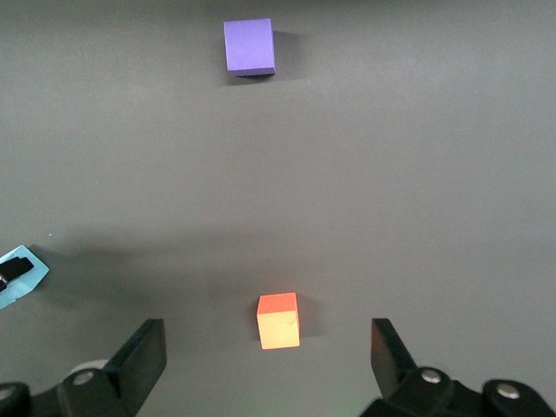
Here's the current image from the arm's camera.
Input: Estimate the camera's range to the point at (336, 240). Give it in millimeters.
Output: The point at (336, 240) sits about 563 mm away.
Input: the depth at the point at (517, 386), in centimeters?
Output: About 10 cm.
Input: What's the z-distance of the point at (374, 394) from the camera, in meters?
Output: The camera is 0.62 m from the point at (374, 394).
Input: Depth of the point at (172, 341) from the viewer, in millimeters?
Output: Around 615 mm.
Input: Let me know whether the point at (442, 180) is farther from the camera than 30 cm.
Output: Yes
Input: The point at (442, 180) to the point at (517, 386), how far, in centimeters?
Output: Just about 49 cm.
